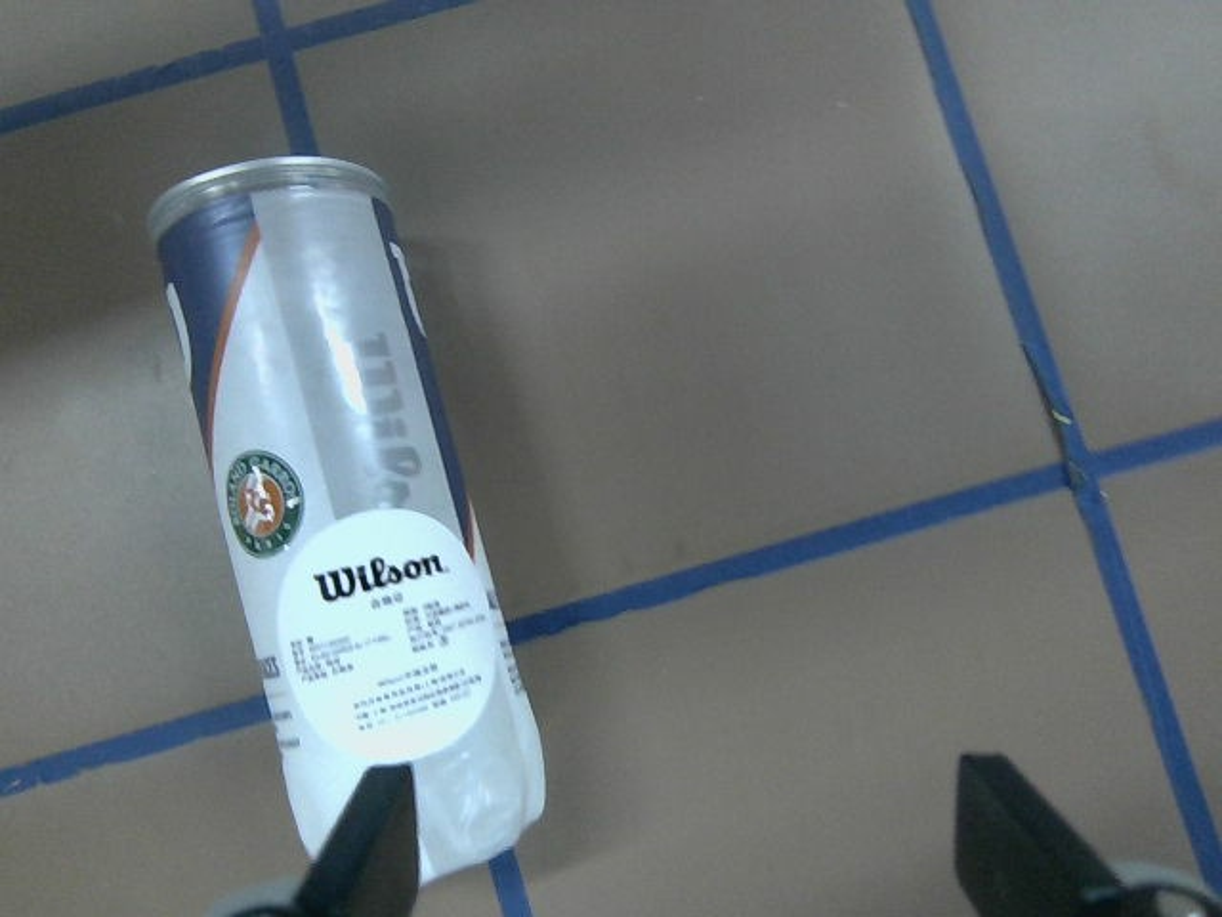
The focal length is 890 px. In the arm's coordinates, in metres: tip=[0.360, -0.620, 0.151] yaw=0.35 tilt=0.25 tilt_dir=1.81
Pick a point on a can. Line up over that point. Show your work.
Can: at (379, 640)
Going straight down, the gripper lands at: (642, 689)
Offset right in the image ≈ -0.074 m
Offset up in the image ≈ 0.022 m
Image right, in the arm's axes = (cos(yaw), sin(yaw)) = (cos(0.35), sin(0.35)) = (0.939, 0.343)
Image up, in the arm's axes = (-sin(yaw), cos(yaw)) = (-0.343, 0.939)
Move = offset right · image right + offset up · image up = -0.074 · (0.939, 0.343) + 0.022 · (-0.343, 0.939) = (-0.077, -0.005) m
New position = tip + move = (0.360, -0.620) + (-0.077, -0.005) = (0.283, -0.625) m
Length of the move = √((-0.077)² + (-0.005)²) = 0.077 m
Already lined up (within 0.02 m)? 0.077 ≥ 0.02, so no
